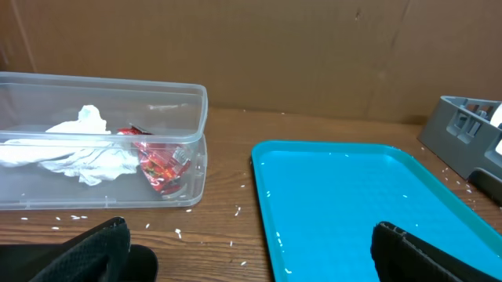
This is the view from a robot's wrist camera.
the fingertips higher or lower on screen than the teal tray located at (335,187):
lower
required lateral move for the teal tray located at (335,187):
right
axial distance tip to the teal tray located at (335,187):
9.8 inches
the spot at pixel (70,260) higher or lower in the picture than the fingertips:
lower
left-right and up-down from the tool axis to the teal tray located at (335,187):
right by 5.0 inches, down by 6.4 inches
